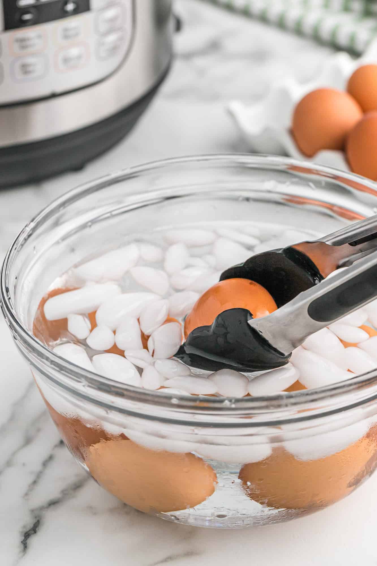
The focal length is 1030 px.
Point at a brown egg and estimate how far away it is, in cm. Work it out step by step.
Pixel: (151, 476)
Edges: (85, 460), (213, 490)
Apparent span = √((213 − 85)² + (490 − 460)²) = 131 px
Real span ≈ 5.9 cm
Distance = focal length × real span ÷ apparent span = 1030 × 5.9 ÷ 131 = 46.4 cm
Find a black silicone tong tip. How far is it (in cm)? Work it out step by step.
Pixel: (230, 345)
Edges: (184, 342), (290, 355)
Apparent span = √((290 − 184)² + (355 − 342)²) = 107 px
Real span ≈ 5.2 cm
Distance = focal length × real span ÷ apparent span = 1030 × 5.2 ÷ 107 = 50.1 cm
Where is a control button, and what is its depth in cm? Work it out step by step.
Pixel: (28, 67)
Edges: (12, 70), (45, 64)
Apparent span = √((45 − 12)² + (70 − 64)²) = 34 px
Real span ≈ 2.3 cm
Distance = focal length × real span ÷ apparent span = 1030 × 2.3 ÷ 34 = 69.7 cm
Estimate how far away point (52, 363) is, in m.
0.446
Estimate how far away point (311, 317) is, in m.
0.471
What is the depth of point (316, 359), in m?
0.511
